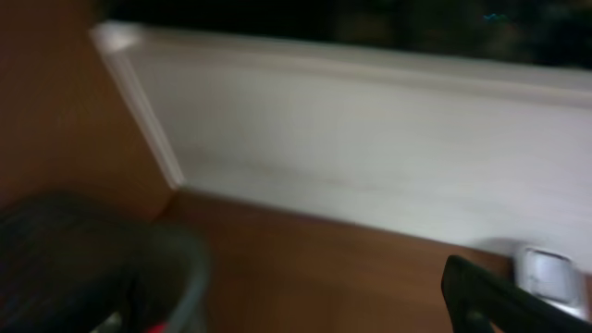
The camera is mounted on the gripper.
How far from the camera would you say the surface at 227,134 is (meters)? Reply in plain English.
The surface at 227,134 appears at a camera distance of 0.611m.
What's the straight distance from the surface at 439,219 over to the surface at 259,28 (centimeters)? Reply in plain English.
From the surface at 439,219 to the surface at 259,28 it is 52.8cm.
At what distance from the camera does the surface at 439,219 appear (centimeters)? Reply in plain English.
From where the picture was taken, the surface at 439,219 is about 63.7cm away.
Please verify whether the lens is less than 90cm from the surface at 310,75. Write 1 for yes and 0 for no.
1
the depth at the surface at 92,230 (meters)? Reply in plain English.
Along the camera's viewing axis, the surface at 92,230 is 0.469m out.
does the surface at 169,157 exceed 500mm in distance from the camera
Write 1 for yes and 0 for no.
1
